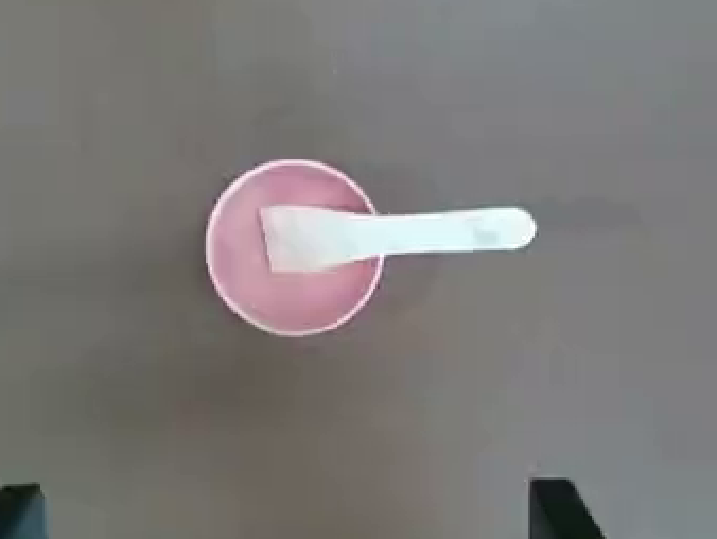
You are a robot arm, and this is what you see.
Is the pink bowl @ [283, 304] on the gripper's right or left side?
(A) right (B) left
B
What's the camera's distance to the pink bowl?
(A) 579 millimeters (B) 876 millimeters
A
